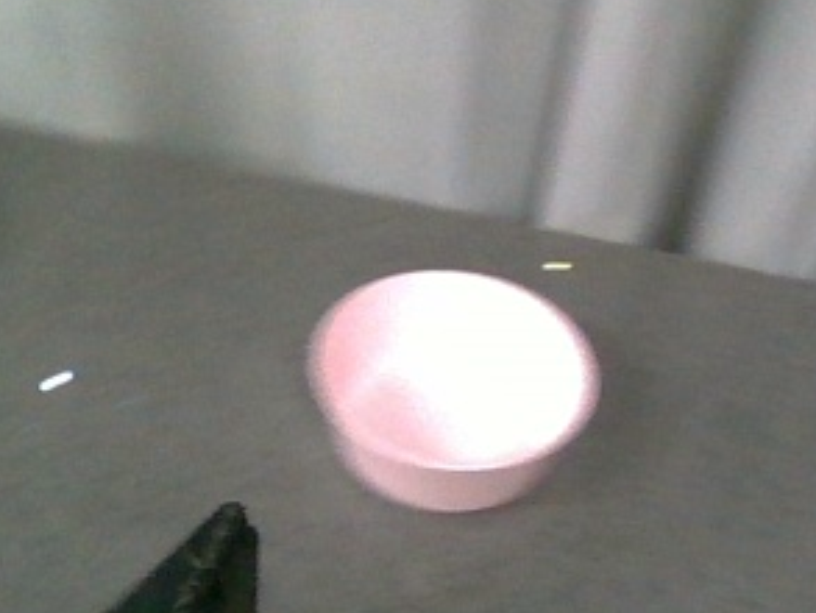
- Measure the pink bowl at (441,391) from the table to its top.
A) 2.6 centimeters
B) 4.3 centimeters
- B
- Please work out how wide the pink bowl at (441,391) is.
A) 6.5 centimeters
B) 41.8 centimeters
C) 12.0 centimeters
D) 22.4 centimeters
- C
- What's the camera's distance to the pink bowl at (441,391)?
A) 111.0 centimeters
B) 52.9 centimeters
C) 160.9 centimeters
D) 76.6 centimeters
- B
